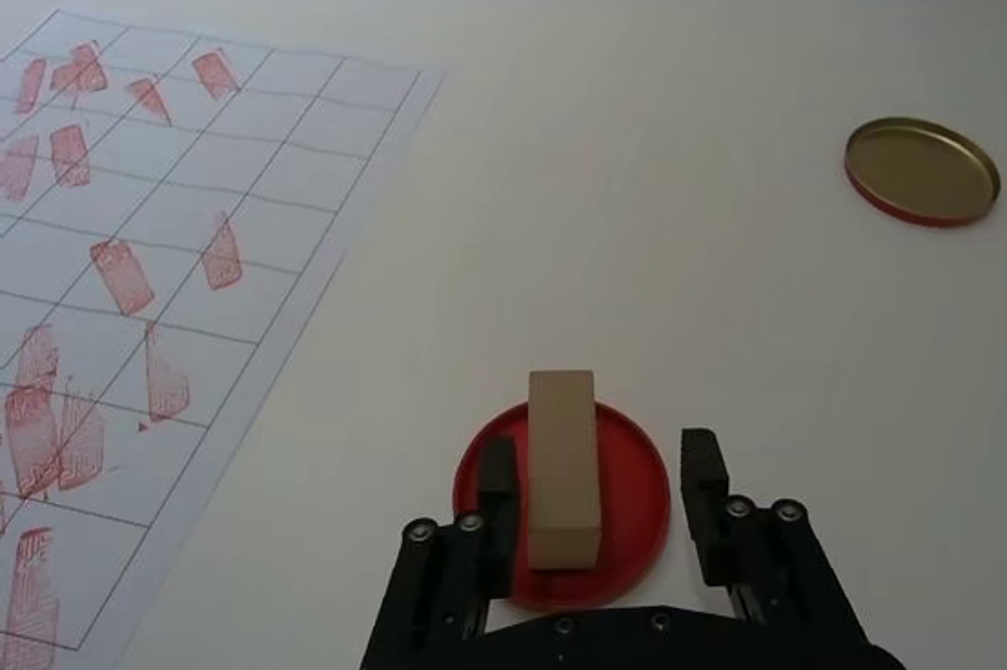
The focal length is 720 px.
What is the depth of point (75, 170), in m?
0.301
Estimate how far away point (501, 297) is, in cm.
27.3
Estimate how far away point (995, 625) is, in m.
0.206
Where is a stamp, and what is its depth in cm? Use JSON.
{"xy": [563, 468], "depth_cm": 19.3}
